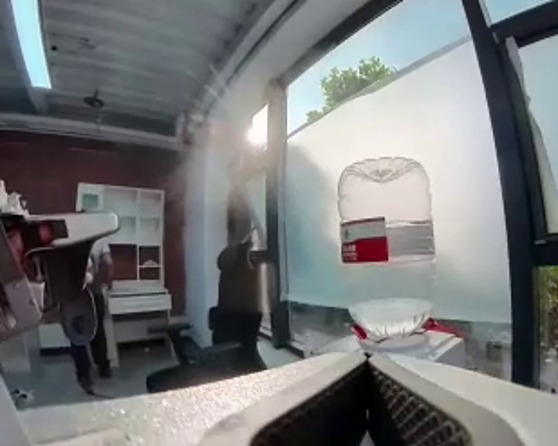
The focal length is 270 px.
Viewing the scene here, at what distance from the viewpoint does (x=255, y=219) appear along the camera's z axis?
263.8 cm

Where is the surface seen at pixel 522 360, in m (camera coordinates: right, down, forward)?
(0.737, 0.464, 0.583)

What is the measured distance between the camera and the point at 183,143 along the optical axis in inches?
145.25

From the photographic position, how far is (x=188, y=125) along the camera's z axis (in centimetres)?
346.0

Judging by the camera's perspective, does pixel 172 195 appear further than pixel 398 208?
Yes

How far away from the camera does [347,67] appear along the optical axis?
5.052 ft

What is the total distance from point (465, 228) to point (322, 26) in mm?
1593

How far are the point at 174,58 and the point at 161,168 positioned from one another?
1.522m

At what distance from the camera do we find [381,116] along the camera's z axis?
127.9 centimetres

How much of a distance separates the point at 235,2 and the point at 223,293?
6.587ft

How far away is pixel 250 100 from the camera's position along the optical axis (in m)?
2.643

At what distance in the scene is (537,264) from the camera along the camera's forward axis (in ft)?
1.947

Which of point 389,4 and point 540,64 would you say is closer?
point 540,64

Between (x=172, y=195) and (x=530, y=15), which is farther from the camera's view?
(x=172, y=195)

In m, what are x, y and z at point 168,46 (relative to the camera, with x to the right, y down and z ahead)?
(-1.062, -1.518, 2.250)

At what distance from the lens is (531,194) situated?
609 mm

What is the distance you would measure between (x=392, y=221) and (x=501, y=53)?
82.2cm

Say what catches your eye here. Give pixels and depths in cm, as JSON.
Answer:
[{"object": "bottle", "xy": [387, 213], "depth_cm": 55.8}]
